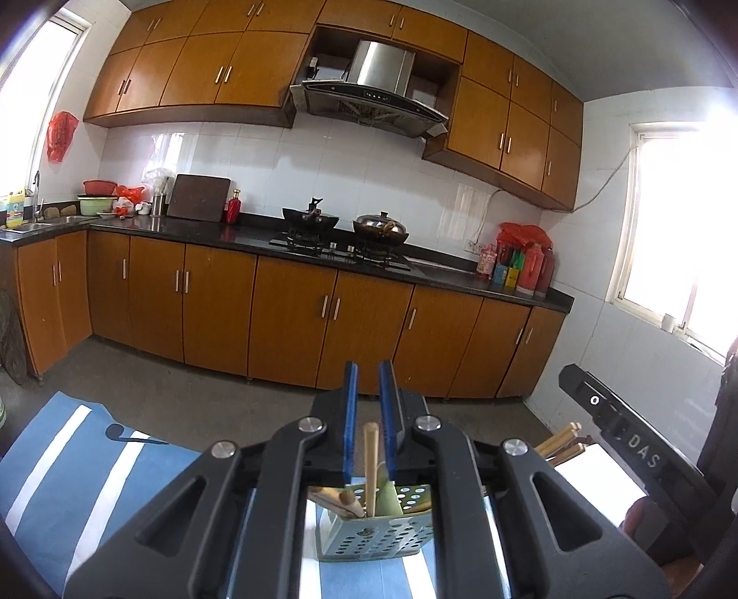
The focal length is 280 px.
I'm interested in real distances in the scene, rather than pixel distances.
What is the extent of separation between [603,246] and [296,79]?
2.150 metres

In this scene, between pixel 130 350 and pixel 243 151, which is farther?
pixel 243 151

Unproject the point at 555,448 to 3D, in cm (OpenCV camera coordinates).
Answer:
(14.1, 11.1, 15.8)

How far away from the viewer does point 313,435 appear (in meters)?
0.071

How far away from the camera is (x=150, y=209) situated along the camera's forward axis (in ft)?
4.828

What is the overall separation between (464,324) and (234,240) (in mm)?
1295

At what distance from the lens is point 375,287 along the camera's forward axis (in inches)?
54.24

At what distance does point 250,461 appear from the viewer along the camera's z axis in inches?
2.59

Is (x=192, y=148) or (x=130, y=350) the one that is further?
(x=192, y=148)

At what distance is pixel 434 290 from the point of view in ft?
4.702

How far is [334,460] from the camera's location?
0.216 ft

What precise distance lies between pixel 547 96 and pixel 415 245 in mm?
1600

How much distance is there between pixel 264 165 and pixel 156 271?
3.163 ft

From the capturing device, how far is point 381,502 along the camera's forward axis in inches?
9.08

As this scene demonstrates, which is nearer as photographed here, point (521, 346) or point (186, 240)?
point (186, 240)

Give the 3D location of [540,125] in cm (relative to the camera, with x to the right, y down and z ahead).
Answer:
(119.3, -121.7, 141.4)

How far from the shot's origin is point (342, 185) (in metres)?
1.746

